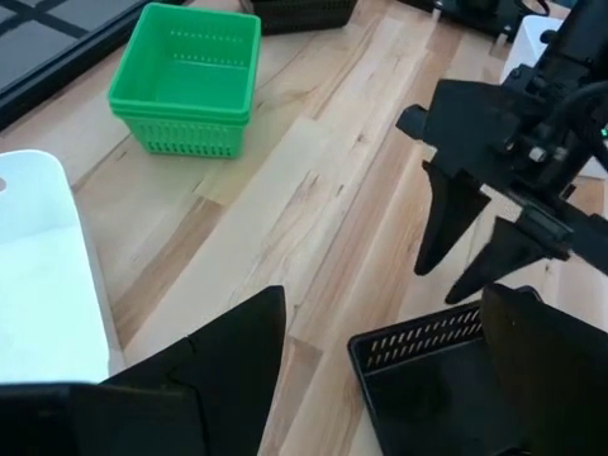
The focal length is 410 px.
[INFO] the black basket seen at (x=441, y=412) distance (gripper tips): 9.3 inches
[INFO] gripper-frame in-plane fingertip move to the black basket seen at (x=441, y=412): right by 2.4 inches, down by 6.9 inches
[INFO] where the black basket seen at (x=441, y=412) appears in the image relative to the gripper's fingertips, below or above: below
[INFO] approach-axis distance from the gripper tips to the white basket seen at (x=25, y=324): 6.0 inches
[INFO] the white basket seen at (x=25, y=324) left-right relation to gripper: left
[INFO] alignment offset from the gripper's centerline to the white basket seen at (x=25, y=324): left by 9.5 inches, down by 4.2 inches
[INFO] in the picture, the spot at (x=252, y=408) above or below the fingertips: below
